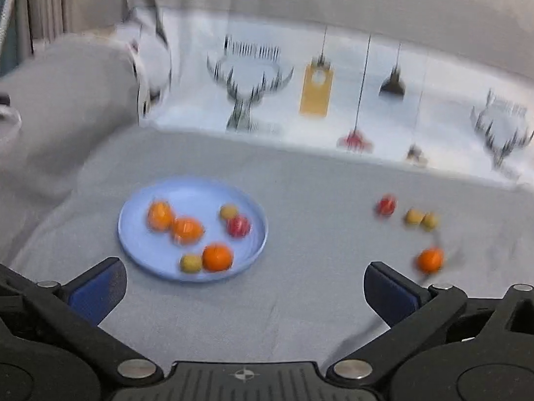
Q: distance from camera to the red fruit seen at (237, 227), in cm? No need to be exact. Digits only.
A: 48
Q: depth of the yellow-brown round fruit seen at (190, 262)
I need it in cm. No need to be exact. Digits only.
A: 42
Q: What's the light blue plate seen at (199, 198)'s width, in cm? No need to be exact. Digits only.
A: 20
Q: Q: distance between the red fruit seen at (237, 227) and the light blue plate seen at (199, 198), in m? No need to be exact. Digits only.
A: 0.09
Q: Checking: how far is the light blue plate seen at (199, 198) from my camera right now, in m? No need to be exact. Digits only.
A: 0.55
